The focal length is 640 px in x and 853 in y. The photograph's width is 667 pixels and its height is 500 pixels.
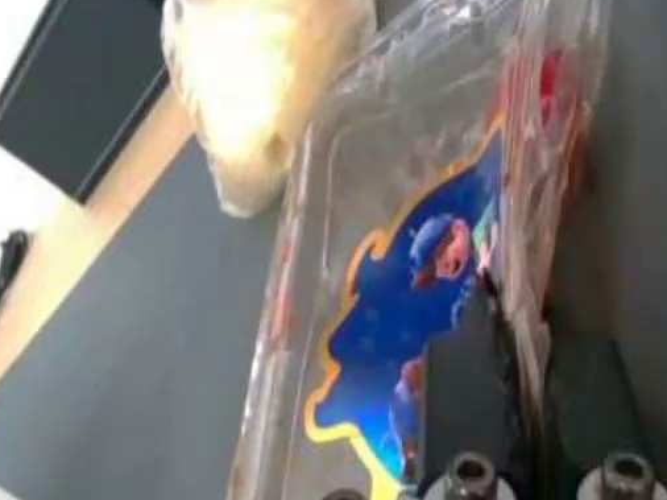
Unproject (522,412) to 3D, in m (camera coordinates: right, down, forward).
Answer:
(0.034, 0.022, 0.111)

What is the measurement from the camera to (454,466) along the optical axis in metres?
0.09

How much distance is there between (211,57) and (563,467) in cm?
22.2

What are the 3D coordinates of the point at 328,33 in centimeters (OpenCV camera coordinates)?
(-0.1, -6.6, 27.2)

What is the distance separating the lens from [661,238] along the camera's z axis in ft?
0.44

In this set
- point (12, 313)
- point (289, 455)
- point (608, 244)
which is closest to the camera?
point (608, 244)

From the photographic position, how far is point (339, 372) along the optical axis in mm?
183

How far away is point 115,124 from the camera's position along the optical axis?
658mm

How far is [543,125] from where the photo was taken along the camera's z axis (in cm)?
14.6

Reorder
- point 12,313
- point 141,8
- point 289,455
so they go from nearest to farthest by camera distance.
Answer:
point 289,455
point 141,8
point 12,313

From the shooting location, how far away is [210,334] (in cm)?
32.1

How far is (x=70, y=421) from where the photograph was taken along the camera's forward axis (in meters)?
0.43

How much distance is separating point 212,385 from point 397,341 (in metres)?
0.15

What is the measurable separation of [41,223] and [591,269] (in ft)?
2.75

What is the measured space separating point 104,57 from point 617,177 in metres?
0.55

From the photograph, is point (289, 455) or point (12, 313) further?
point (12, 313)

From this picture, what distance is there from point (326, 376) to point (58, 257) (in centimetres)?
57.1

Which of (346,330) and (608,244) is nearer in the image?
(608,244)

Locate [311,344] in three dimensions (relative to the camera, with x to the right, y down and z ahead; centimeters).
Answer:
(-0.6, 2.2, 19.6)

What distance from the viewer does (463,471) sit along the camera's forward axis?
0.09 m

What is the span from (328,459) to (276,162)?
5.13 inches

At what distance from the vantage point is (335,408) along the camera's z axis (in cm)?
17.9

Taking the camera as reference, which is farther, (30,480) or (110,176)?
(110,176)
